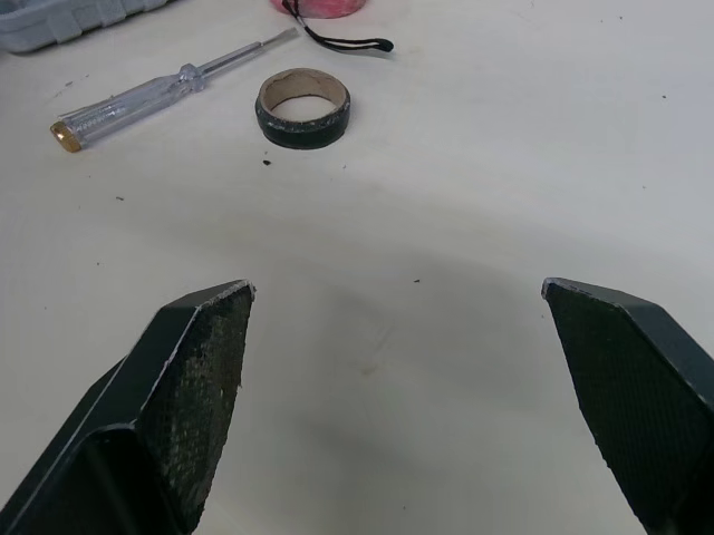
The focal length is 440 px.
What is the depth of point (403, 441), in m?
0.120
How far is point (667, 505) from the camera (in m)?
0.063
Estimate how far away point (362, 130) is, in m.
0.212
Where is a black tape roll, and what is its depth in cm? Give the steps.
Position in the image: (324, 130)
Opposite edges: (256, 108), (349, 108)
Size in the image = 349 − 256 = 93 px
Real size ≈ 4.2 cm
Depth = focal length × real size / size in the image = 440 × 4.2 / 93 = 19.9 cm
